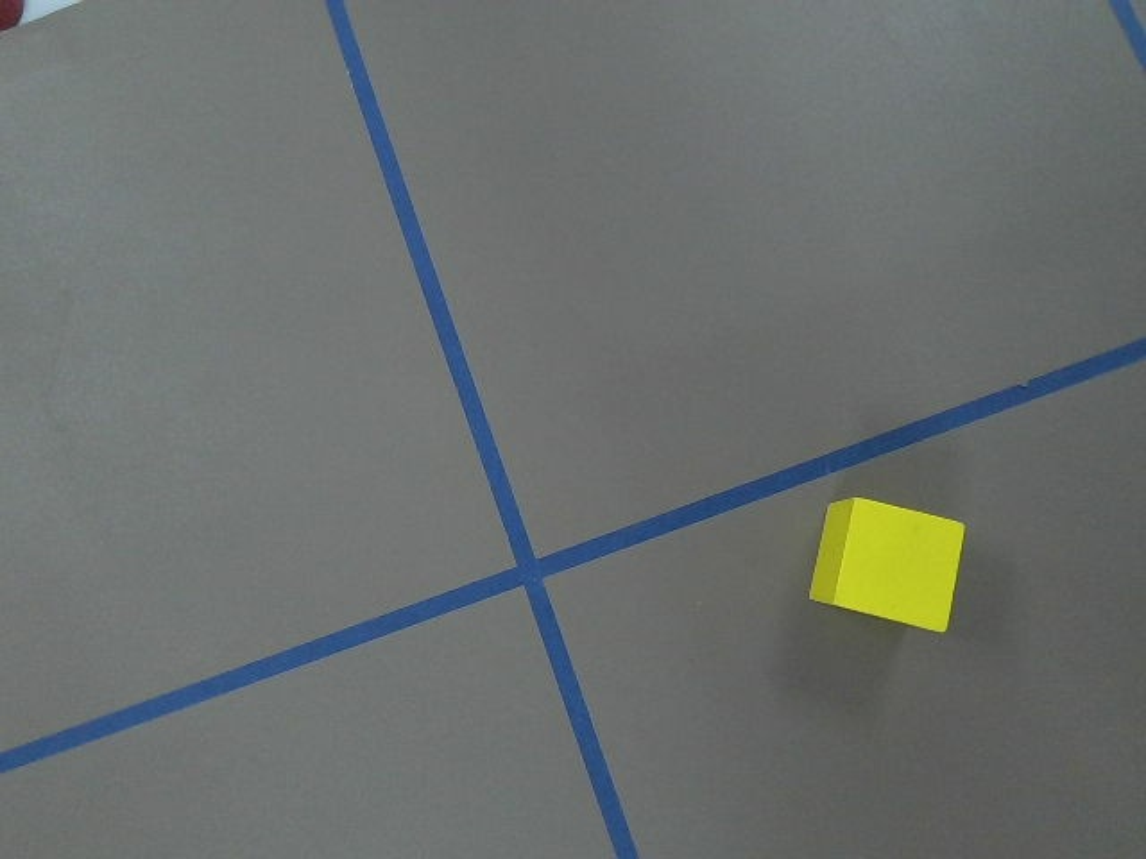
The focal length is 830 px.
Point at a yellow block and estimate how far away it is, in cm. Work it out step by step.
Location: (889, 559)
Endpoints: (821, 546), (955, 577)
Size in the image = √((955 - 821)² + (577 - 546)²) = 138 px
True size ≈ 6.0 cm
Depth = focal length × true size / size in the image = 830 × 6.0 / 138 = 36.1 cm
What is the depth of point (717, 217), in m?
0.443
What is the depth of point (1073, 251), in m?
0.430
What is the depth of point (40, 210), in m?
0.467
